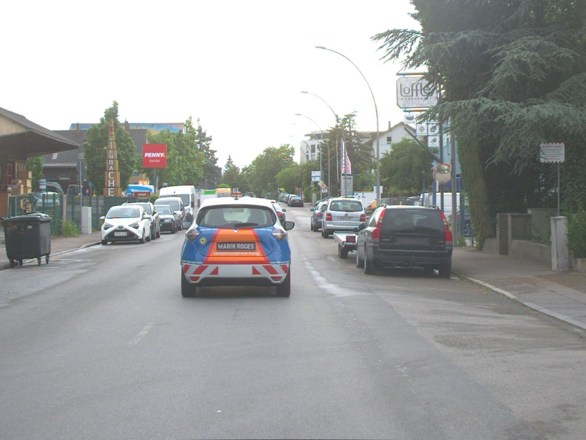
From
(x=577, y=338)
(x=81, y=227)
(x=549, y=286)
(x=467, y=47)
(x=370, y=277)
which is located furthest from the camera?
(x=81, y=227)

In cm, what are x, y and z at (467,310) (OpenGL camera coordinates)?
(260, -133, -1868)

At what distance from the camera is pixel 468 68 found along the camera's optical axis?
28.9 m

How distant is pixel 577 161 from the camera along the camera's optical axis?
27.0 m

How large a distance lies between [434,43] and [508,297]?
9.39 m

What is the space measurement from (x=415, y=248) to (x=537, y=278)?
2.55m

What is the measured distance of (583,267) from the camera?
2464 centimetres

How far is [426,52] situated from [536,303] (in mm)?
10387

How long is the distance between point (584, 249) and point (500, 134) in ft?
17.5

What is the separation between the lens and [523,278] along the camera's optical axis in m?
24.7

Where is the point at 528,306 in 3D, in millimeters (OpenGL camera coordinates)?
(3647, -1330, -19478)

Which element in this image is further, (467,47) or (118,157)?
(118,157)

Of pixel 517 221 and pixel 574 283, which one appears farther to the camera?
pixel 517 221

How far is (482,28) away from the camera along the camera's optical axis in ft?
105

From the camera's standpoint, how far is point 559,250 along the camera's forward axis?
88.3 ft

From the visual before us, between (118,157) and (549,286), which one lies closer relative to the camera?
(549,286)

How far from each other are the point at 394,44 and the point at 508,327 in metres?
13.0

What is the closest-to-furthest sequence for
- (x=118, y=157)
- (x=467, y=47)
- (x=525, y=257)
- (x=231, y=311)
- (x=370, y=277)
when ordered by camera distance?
(x=231, y=311), (x=370, y=277), (x=467, y=47), (x=525, y=257), (x=118, y=157)

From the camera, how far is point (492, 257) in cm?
3200

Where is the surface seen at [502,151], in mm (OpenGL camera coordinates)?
(5448, 1766, -32650)

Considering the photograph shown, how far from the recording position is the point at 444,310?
18.5 m

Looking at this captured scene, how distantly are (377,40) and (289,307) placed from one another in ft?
37.6

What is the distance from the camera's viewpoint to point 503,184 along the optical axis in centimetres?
3302
